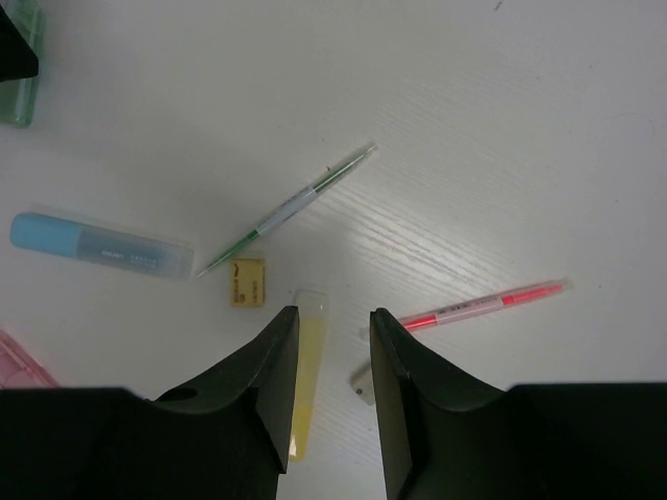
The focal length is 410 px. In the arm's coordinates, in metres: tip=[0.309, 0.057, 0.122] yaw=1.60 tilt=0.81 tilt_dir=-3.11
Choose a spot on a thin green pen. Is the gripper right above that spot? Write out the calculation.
Thin green pen: at (311, 193)
Where the gripper would land: (336, 276)
Error right in the picture ≈ -0.017 m
Error up in the picture ≈ 0.059 m
Picture right, in the arm's axes = (cos(yaw), sin(yaw)) = (cos(1.60), sin(1.60)) = (-0.029, 1.000)
Picture up, in the arm's axes = (-sin(yaw), cos(yaw)) = (-1.000, -0.029)
Move = error right · picture right + error up · picture up = -0.017 · (-0.029, 1.000) + 0.059 · (-1.000, -0.029) = (-0.059, -0.019) m
Target = tip + move = (0.309, 0.057) + (-0.059, -0.019) = (0.250, 0.038) m
Length of the move = √((-0.059)² + (-0.019)²) = 0.062 m
Lined up (within 0.02 m)? 0.062 ≥ 0.02, so no
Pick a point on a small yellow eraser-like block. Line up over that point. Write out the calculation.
Small yellow eraser-like block: at (246, 273)
Where the gripper would land: (336, 276)
Error right in the picture ≈ -0.061 m
Error up in the picture ≈ 0.004 m
Picture right, in the arm's axes = (cos(yaw), sin(yaw)) = (cos(1.60), sin(1.60)) = (-0.029, 1.000)
Picture up, in the arm's axes = (-sin(yaw), cos(yaw)) = (-1.000, -0.029)
Move = error right · picture right + error up · picture up = -0.061 · (-0.029, 1.000) + 0.004 · (-1.000, -0.029) = (-0.002, -0.061) m
Target = tip + move = (0.309, 0.057) + (-0.002, -0.061) = (0.307, -0.004) m
Length of the move = √((-0.002)² + (-0.061)²) = 0.061 m
Lined up already (within 0.02 m)? 0.061 ≥ 0.02, so no
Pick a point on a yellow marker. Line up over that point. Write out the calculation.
Yellow marker: at (311, 302)
Where the gripper would land: (336, 276)
Error right in the picture ≈ -0.019 m
Error up in the picture ≈ -0.018 m
Picture right, in the arm's axes = (cos(yaw), sin(yaw)) = (cos(1.60), sin(1.60)) = (-0.029, 1.000)
Picture up, in the arm's axes = (-sin(yaw), cos(yaw)) = (-1.000, -0.029)
Move = error right · picture right + error up · picture up = -0.019 · (-0.029, 1.000) + (-0.018) · (-1.000, -0.029) = (0.019, -0.018) m
Target = tip + move = (0.309, 0.057) + (0.019, -0.018) = (0.328, 0.039) m
Length of the move = √(0.019² + (-0.018)²) = 0.026 m
Lined up already (within 0.02 m)? 0.026 ≥ 0.02, so no
